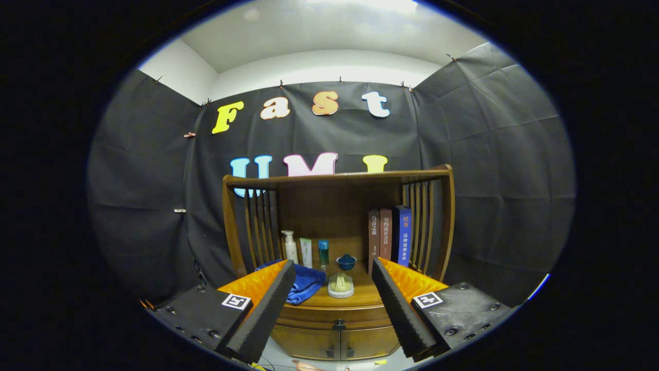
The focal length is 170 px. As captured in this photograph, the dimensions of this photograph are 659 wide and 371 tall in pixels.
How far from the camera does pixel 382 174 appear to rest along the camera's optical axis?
1.047 feet

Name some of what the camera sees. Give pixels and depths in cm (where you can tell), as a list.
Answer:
- countertop (368, 296): 37.2 cm
- blue cloth (306, 282): 39.5 cm
- small dark knob (339, 324)
- pale round dish (340, 285): 39.1 cm
- small blue lidded pot (346, 261): 55.3 cm

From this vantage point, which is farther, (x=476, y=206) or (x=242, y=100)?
(x=242, y=100)

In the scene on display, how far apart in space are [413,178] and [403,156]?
2.296 ft

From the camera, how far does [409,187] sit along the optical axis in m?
0.559

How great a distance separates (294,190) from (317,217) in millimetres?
156

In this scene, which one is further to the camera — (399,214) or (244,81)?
(244,81)

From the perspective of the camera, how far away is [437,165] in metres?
0.903

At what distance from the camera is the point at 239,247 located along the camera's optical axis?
362 millimetres

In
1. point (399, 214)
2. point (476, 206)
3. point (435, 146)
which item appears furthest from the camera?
point (435, 146)

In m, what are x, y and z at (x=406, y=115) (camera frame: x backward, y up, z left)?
(-1.030, 0.652, -0.541)

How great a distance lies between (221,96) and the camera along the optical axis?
106.8 centimetres

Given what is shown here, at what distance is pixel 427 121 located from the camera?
953 mm

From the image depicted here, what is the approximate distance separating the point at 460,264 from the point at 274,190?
106.3 cm

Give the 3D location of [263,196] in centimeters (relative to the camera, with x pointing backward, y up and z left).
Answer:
(-59.7, -1.7, 26.1)

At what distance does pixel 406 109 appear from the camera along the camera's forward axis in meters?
1.038

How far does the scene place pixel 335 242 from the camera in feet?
2.185

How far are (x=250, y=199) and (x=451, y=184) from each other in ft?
1.842
